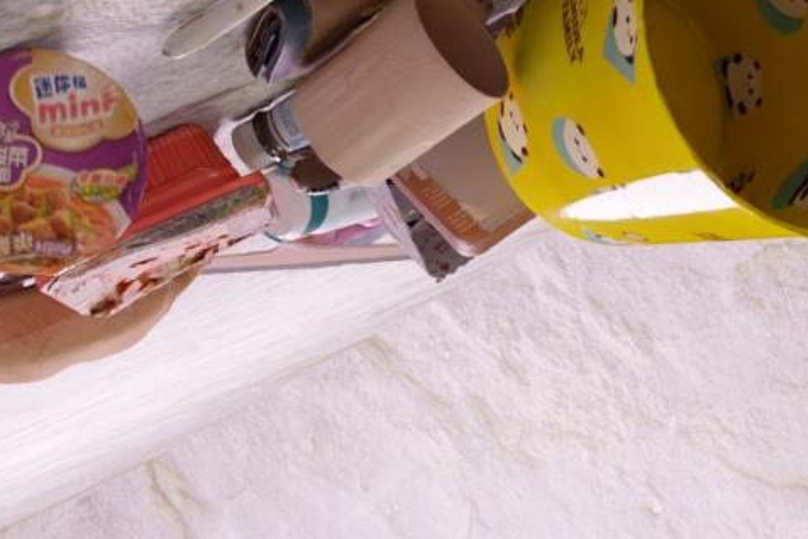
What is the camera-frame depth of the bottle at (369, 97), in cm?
109.4
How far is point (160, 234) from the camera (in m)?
1.045
